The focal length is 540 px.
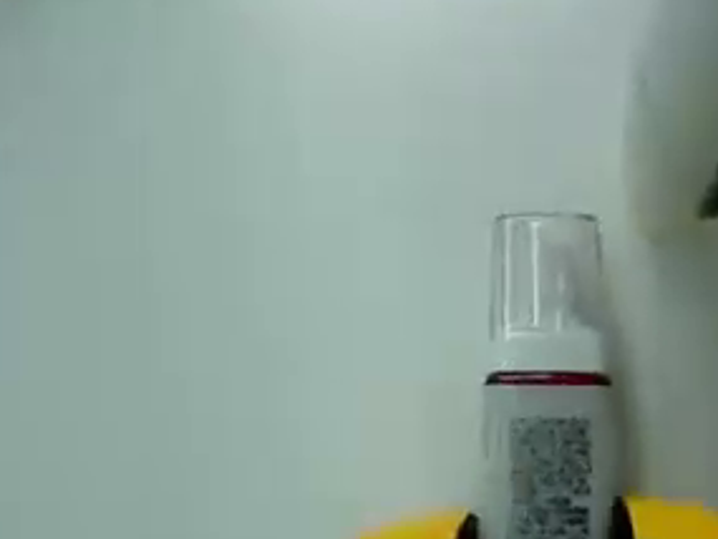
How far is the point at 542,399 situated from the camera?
9.8 cm

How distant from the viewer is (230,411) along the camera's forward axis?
154mm

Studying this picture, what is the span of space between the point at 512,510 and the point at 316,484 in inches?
2.46

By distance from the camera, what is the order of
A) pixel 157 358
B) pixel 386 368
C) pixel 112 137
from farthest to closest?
pixel 112 137 > pixel 157 358 > pixel 386 368

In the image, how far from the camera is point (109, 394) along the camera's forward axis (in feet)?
0.559

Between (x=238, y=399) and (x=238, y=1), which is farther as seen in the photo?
(x=238, y=1)

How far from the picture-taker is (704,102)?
85 mm

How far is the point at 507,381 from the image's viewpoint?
0.102 m

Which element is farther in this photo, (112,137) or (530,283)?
(112,137)

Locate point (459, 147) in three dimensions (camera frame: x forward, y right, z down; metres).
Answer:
(0.167, 0.032, -0.040)

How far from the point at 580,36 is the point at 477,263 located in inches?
3.99

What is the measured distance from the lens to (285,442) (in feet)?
0.475

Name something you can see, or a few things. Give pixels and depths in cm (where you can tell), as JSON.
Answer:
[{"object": "white table", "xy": [200, 238], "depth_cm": 18.4}, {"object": "small clear-capped bottle", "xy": [550, 439]}]

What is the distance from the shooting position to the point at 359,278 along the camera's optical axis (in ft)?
0.518

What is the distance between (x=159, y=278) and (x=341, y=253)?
7.0 cm

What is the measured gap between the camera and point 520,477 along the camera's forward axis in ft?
0.307

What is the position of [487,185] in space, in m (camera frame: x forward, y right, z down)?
(0.158, 0.039, -0.026)

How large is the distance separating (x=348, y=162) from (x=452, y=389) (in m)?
0.083
